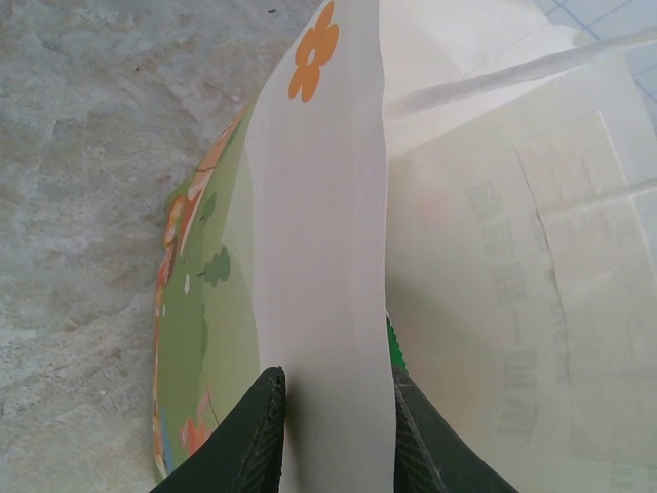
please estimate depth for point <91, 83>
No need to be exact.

30 cm, roughly.

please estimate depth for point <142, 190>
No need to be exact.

31 cm, roughly.

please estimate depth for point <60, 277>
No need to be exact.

27 cm, roughly.

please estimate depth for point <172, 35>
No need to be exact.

35 cm, roughly.

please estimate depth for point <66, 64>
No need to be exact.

30 cm, roughly.

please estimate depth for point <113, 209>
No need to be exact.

29 cm, roughly.

